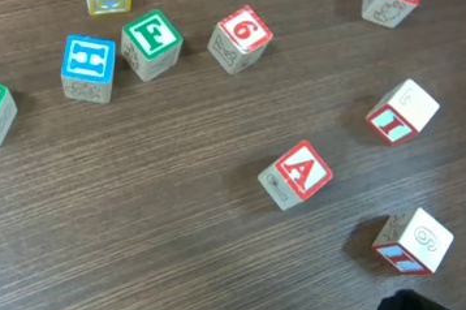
the green-faced cube located at x=151, y=38 grasp width: 3.9 centimeters
viewer distance to the green-faced cube located at x=151, y=38: 27.5 centimeters
